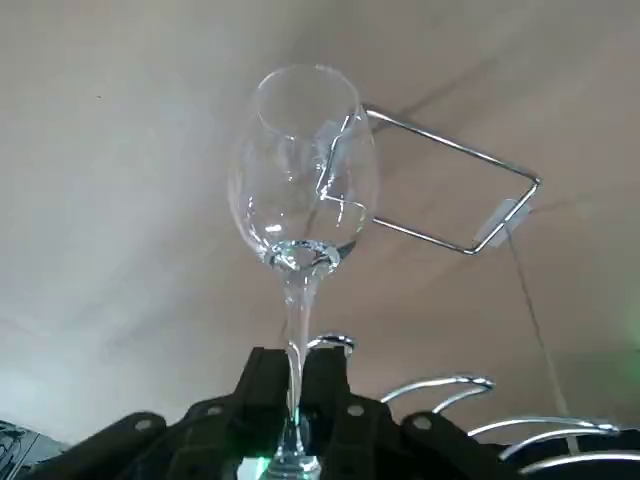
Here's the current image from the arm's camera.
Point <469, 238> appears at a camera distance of 0.44 metres.
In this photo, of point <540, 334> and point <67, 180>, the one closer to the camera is point <67, 180>.
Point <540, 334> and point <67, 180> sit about 0.65 metres from each other.
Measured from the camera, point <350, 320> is 0.58 metres away.
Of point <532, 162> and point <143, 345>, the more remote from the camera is point <143, 345>.
